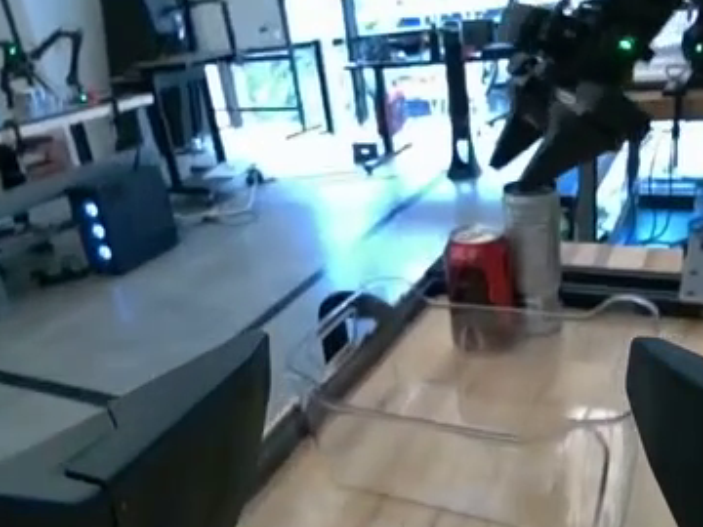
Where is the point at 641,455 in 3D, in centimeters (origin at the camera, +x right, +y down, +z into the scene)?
(22.3, 14.8, 47.2)

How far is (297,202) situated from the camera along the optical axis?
4291mm

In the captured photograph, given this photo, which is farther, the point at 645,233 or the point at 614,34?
the point at 645,233

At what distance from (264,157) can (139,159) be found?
149.9 centimetres

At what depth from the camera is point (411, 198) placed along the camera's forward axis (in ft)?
13.272

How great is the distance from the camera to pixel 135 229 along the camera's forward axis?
356.4cm

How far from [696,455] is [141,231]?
3.725 m

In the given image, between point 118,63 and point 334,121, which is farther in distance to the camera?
point 334,121

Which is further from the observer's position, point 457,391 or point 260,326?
point 260,326

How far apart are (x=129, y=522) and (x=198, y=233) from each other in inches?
158.45

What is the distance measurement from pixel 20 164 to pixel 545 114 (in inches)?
135.37

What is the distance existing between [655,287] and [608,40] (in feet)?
1.090

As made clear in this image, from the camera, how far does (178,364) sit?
8.244 feet

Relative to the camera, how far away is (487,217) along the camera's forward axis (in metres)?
3.484

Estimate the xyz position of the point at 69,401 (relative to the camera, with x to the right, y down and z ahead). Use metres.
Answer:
(-1.023, 0.501, 2.372)

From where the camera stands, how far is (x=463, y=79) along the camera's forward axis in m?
4.077

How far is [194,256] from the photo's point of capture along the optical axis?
3.615 m

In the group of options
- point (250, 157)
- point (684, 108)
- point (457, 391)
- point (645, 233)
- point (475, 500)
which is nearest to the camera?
point (475, 500)

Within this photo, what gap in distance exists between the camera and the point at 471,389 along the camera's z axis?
1.940 feet

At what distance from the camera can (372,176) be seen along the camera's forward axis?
4622mm

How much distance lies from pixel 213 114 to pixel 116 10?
0.940m

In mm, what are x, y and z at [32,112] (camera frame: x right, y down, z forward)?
(-1629, -777, 3333)

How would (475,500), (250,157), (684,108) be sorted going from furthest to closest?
(250,157)
(684,108)
(475,500)
